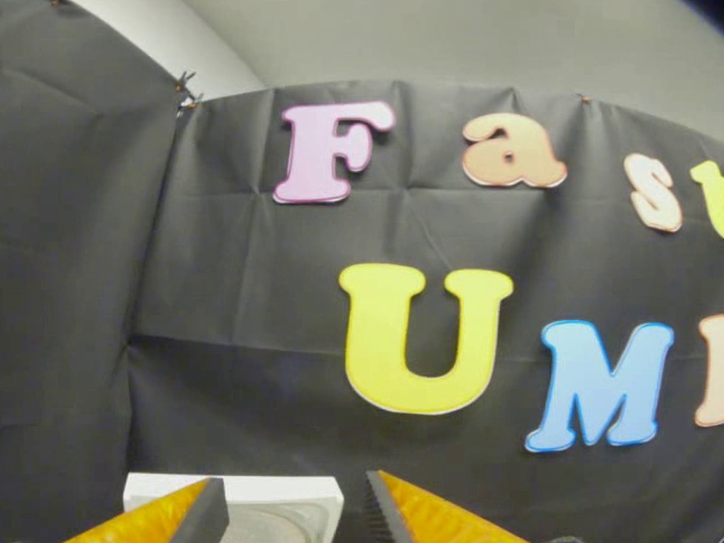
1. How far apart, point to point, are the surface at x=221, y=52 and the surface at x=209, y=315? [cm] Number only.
240.7
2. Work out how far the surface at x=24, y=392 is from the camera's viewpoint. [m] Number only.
0.462
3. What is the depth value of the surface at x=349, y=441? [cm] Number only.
68.9
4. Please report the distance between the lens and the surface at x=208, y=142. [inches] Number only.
40.6
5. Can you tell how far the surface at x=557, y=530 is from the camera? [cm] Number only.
55.7
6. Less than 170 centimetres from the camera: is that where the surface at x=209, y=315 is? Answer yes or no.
yes
